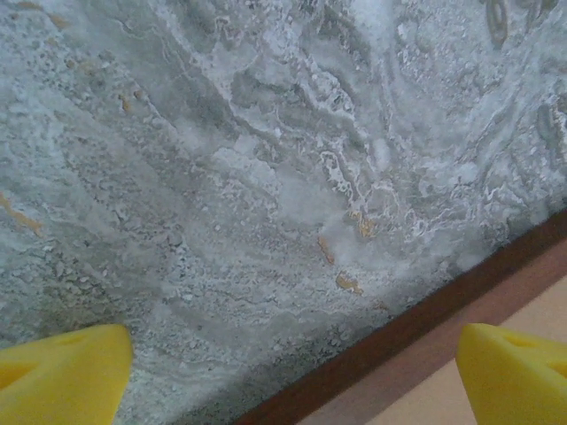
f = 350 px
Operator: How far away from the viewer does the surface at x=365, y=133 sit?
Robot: It's about 4.5 inches away.
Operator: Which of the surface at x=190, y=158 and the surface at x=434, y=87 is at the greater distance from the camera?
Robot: The surface at x=434, y=87 is further.
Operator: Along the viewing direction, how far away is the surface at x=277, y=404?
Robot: Roughly 4.3 inches.
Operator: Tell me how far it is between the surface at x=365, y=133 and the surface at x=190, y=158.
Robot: That's roughly 2.2 inches.
